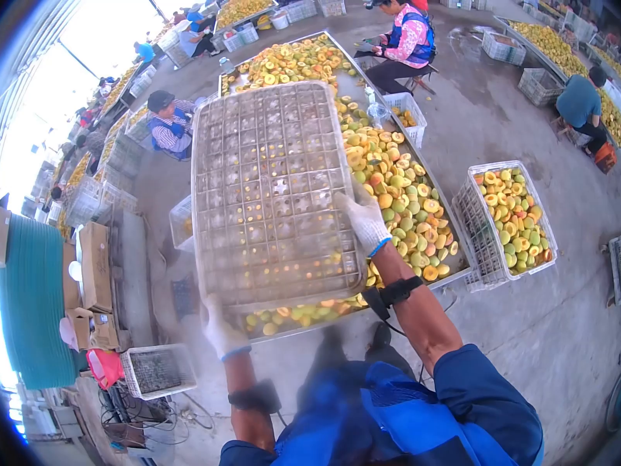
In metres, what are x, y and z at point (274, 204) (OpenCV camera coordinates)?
(-0.072, -0.057, 0.467)

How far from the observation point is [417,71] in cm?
130.0

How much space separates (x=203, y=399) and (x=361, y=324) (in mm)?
1493

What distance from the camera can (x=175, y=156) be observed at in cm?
191.0

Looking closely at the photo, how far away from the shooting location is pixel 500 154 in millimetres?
1129

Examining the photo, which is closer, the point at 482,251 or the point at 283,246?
the point at 283,246

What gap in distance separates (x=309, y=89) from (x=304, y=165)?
0.679ft

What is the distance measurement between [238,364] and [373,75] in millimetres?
1817

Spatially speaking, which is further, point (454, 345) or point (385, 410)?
point (454, 345)

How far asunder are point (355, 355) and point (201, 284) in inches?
35.91

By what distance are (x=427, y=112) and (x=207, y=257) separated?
1.72 m

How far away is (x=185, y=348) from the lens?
4.696 ft

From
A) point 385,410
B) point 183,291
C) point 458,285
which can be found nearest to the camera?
point 385,410

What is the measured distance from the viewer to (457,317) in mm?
1064

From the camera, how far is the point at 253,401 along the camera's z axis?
14.39 inches

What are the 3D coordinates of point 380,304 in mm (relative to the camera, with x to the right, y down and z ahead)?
(130, 133, 421)

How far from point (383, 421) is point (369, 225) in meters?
0.33

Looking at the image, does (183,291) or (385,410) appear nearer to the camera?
(385,410)

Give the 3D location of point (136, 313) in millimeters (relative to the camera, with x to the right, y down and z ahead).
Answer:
(-1706, 755, 1750)

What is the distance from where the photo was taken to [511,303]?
902 mm

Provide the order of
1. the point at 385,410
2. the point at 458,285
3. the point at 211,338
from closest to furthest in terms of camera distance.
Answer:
1. the point at 385,410
2. the point at 211,338
3. the point at 458,285

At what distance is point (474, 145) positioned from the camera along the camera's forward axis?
4.070ft

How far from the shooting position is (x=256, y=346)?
53.85 inches
